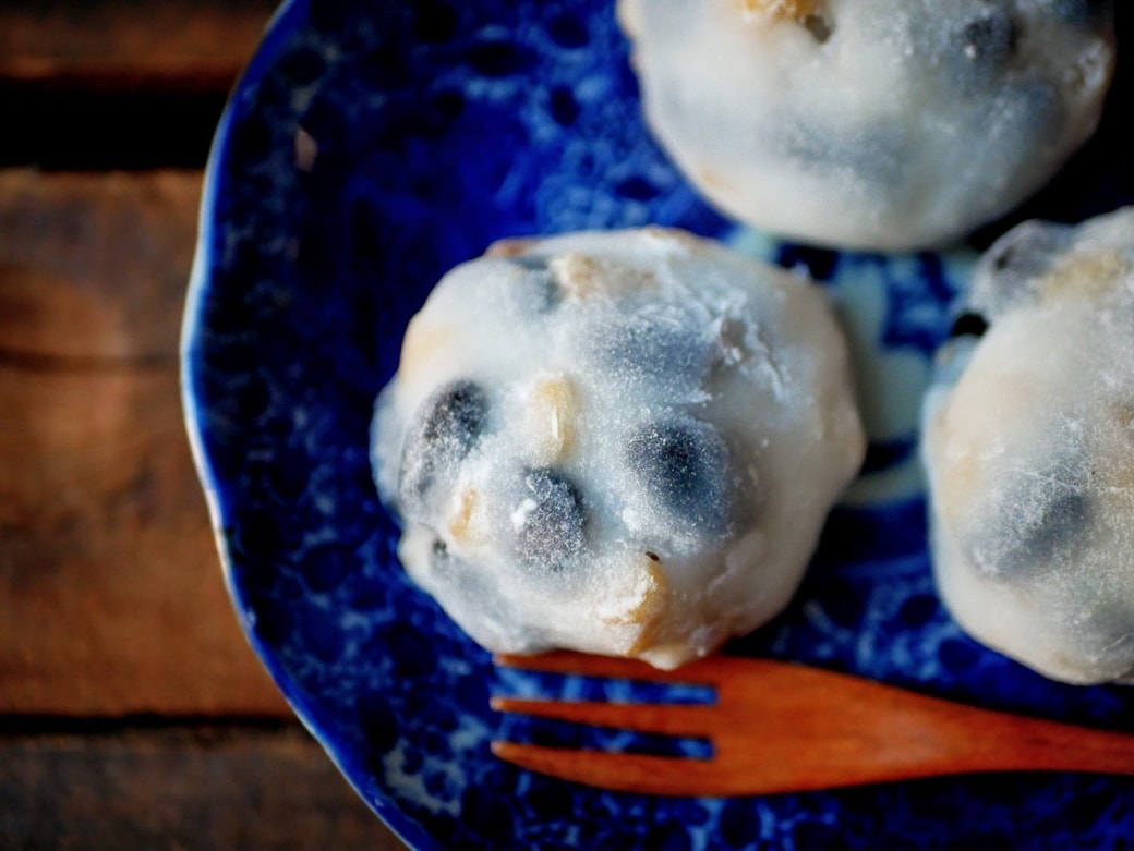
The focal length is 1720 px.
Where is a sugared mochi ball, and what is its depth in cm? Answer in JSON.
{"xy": [617, 442], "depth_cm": 18.7}
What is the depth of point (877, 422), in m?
0.213
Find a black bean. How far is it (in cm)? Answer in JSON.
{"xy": [442, 435], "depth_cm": 19.0}
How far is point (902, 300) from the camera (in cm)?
21.5
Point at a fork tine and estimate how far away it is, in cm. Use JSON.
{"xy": [613, 768], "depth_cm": 20.5}
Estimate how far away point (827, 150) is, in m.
0.196
